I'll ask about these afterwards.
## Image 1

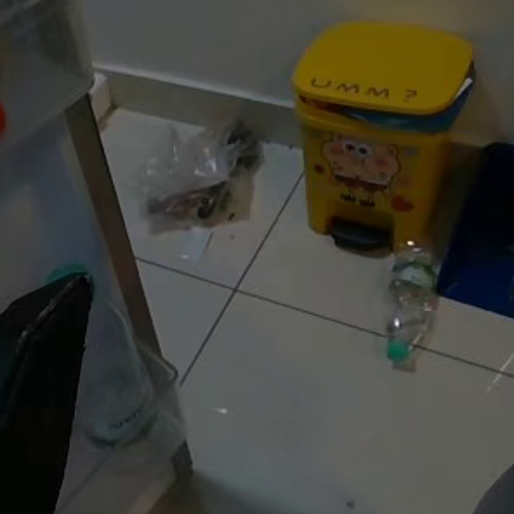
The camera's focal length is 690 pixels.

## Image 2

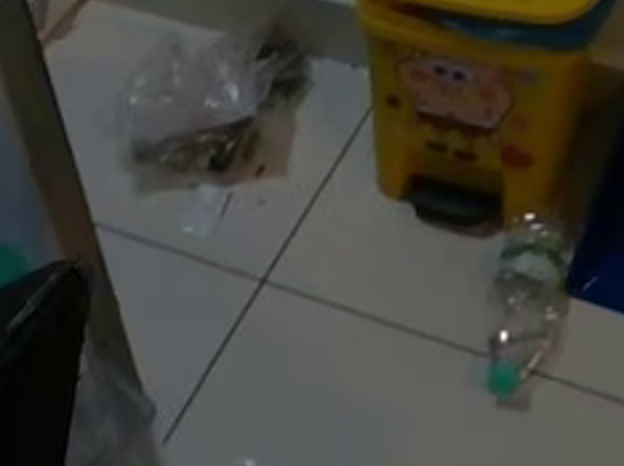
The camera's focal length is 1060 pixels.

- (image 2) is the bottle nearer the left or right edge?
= right
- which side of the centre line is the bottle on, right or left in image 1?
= right
